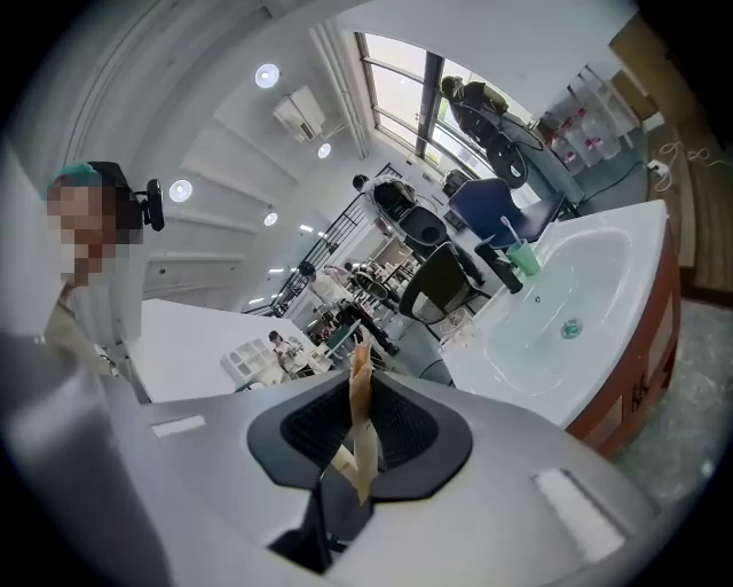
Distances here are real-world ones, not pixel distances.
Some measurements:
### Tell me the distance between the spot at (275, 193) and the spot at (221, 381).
My estimate is 5.39 m.

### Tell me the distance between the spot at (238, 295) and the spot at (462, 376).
My estimate is 7.45 m.

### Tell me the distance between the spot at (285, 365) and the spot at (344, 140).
My estimate is 6.50 m.

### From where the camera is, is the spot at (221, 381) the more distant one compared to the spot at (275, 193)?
no

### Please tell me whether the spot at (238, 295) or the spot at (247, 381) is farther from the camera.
The more distant is the spot at (238, 295).

